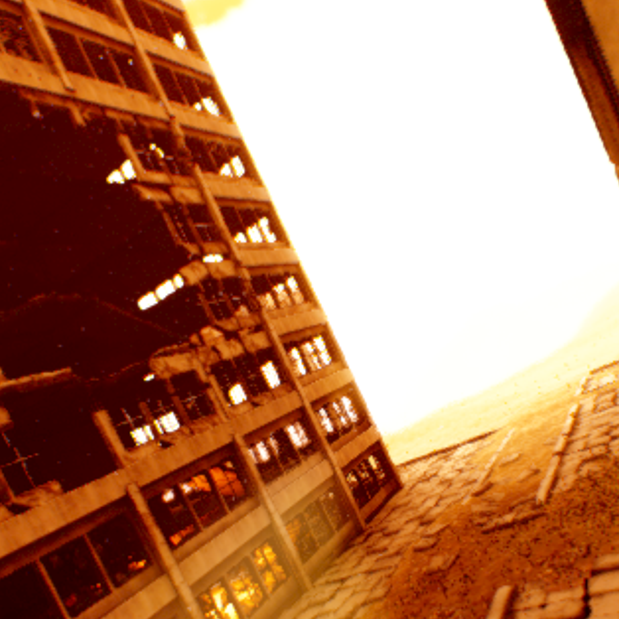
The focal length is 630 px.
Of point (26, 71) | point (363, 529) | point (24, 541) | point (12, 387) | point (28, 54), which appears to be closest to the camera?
point (24, 541)

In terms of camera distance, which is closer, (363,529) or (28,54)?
(363,529)

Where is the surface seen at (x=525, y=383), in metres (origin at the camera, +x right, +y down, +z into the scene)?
(21.23, 7.66, 60.75)

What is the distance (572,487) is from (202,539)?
11.1 m

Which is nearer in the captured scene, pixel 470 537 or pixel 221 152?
pixel 470 537

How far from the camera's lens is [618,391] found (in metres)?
27.6

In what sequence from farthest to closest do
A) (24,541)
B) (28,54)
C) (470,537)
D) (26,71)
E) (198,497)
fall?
(198,497), (28,54), (26,71), (470,537), (24,541)

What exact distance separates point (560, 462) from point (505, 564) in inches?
305

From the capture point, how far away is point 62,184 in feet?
91.1

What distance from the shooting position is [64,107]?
21786mm

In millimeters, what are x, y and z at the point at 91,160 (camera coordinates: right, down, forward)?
(-10712, -6843, 33946)

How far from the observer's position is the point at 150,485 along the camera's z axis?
17.0 meters

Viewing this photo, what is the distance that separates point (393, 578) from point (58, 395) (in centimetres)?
1083

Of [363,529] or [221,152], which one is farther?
[221,152]

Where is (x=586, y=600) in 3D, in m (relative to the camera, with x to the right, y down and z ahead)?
(5.37, 5.63, 11.10)

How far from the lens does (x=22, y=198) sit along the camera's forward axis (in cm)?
2737

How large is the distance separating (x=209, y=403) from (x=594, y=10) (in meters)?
16.4

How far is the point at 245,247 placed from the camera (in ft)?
89.0

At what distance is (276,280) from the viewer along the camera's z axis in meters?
30.8

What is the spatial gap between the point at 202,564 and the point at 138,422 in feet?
65.5

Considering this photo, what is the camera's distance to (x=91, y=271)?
2949cm

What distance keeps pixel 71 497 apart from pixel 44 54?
47.8 feet

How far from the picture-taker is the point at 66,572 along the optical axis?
24108mm
